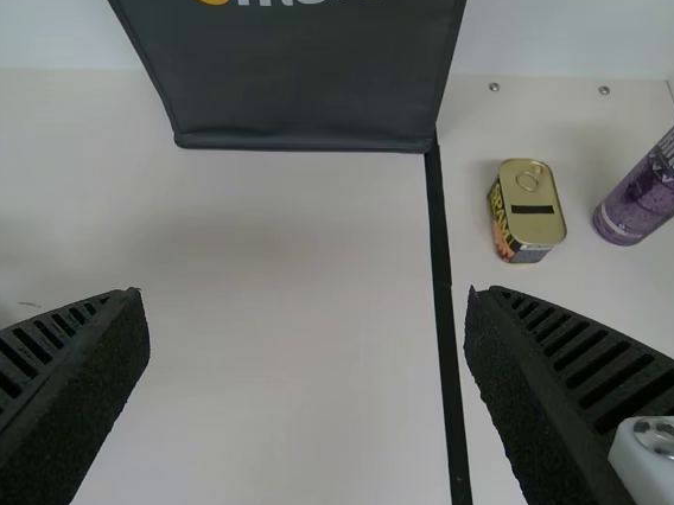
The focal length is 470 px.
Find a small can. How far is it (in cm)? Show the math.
Location: (522, 199)
Opposite edges: (519, 159), (533, 262)
Size in the image = √((533 − 519)² + (262 − 159)²) = 104 px
Real size ≈ 11.0 cm
Distance = focal length × real size / size in the image = 470 × 11.0 / 104 = 49.7 cm
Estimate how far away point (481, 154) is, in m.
0.54
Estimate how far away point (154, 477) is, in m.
0.39
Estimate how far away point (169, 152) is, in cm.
53.5
